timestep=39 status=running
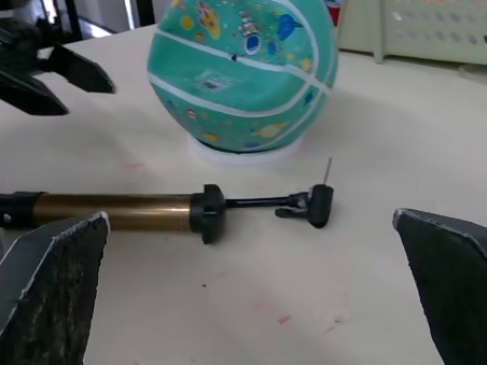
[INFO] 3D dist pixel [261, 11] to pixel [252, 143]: 107 millimetres.
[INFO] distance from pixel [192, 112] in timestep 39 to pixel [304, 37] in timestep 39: 110 millimetres.
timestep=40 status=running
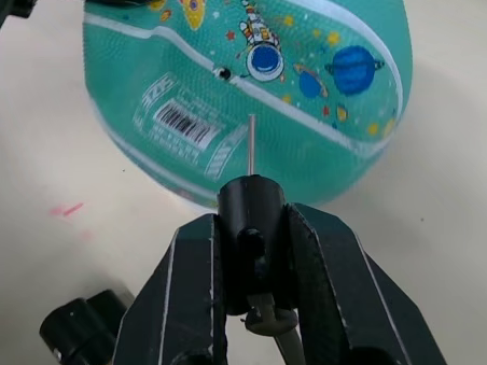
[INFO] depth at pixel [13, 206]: 261 millimetres.
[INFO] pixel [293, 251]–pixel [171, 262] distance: 29 millimetres.
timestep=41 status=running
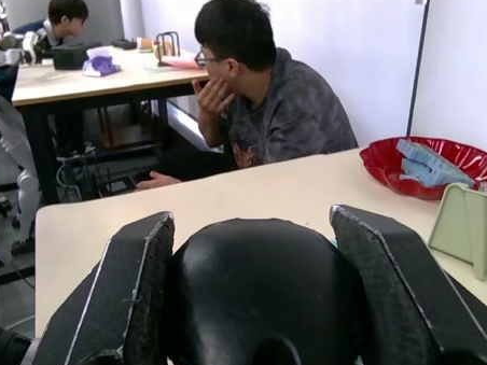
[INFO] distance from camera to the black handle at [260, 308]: 70 millimetres.
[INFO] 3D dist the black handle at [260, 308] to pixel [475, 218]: 523 millimetres.
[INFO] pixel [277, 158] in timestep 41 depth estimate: 1079 millimetres.
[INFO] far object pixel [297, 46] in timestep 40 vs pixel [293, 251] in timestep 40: Pixel [297, 46] in timestep 40.
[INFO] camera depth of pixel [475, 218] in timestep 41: 517 millimetres.
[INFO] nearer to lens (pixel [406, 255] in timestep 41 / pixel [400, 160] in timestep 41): Pixel [406, 255] in timestep 41.
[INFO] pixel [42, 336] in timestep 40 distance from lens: 209 millimetres.
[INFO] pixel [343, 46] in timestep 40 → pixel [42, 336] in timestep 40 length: 200 millimetres.
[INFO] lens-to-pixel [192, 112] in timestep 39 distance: 369 millimetres.
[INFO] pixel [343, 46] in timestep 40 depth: 174 millimetres.
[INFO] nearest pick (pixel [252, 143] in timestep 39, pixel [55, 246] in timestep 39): Pixel [55, 246] in timestep 39.
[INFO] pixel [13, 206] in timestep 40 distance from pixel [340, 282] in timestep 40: 253 millimetres.
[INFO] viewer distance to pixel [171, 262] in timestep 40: 74 millimetres.
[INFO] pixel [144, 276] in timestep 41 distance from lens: 70 millimetres.
